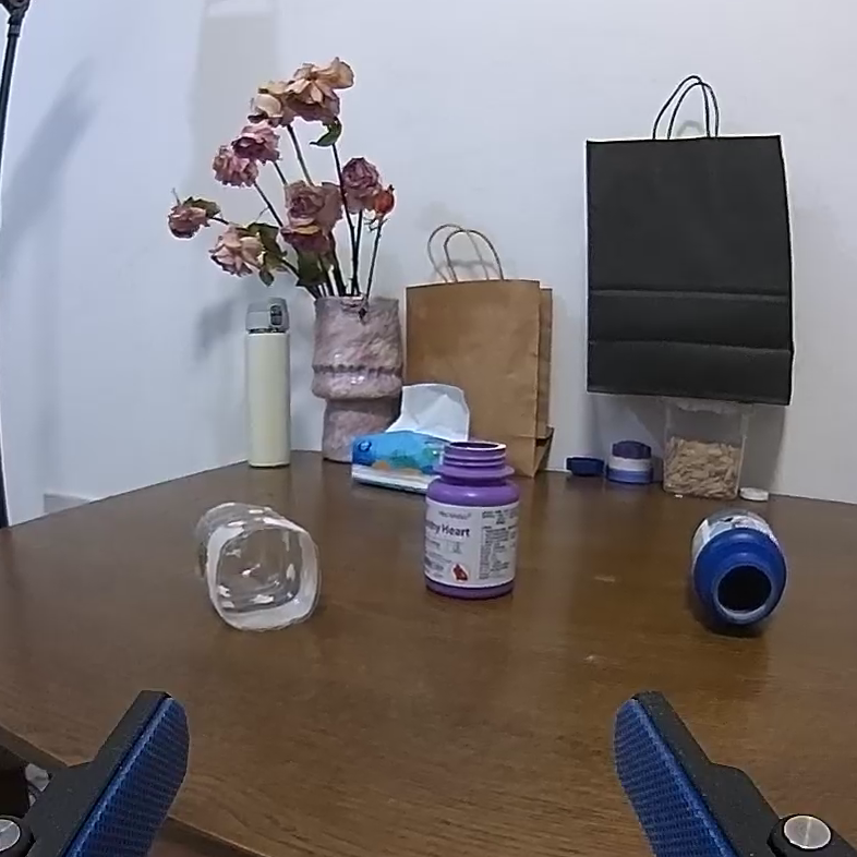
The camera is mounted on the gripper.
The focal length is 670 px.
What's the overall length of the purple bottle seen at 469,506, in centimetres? Around 10.5 cm
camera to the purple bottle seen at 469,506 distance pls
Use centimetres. Around 43.3 cm
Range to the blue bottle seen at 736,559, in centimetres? Around 36.9 cm
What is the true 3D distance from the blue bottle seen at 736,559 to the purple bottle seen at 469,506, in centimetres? Around 17.4 cm
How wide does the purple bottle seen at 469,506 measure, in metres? Around 0.060 m
